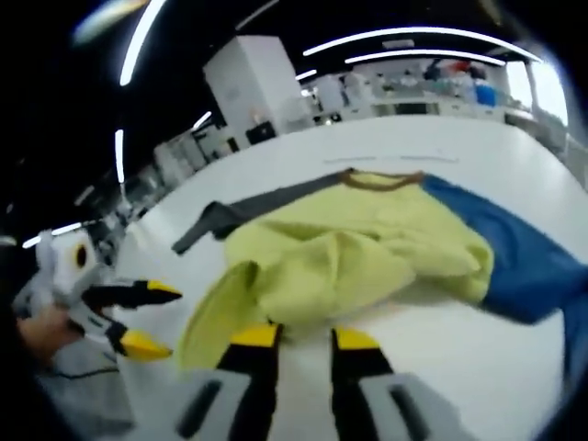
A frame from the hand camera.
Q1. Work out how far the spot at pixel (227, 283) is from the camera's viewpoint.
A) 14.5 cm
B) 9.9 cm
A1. A

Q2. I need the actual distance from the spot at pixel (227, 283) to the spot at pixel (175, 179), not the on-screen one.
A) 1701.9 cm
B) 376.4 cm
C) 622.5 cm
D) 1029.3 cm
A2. C

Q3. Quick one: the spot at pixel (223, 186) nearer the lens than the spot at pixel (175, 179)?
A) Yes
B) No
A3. A

